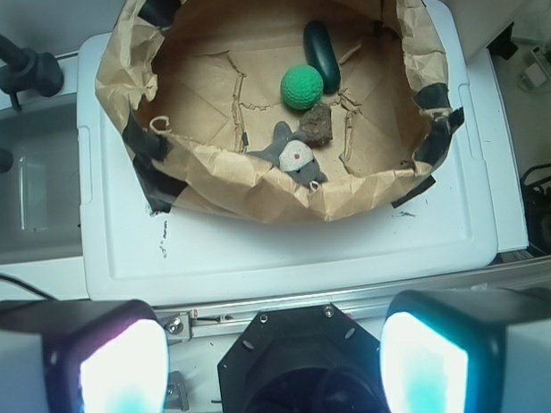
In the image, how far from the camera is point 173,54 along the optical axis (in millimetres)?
305

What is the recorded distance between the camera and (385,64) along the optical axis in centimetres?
30.3

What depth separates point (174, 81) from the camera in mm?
303

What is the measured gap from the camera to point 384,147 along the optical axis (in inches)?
11.85

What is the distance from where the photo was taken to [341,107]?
1.002 ft

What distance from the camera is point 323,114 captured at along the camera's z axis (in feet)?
0.953

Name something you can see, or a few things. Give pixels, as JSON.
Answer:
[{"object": "metal rail", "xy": [368, 298]}, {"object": "green ball", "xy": [301, 86]}, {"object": "white tabletop", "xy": [260, 255]}, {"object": "grey plush toy", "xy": [291, 155]}, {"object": "brown paper bin", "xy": [260, 196]}, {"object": "dark teal capsule", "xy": [321, 55]}]

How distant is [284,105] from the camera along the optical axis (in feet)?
0.997

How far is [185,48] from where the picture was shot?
0.305 m
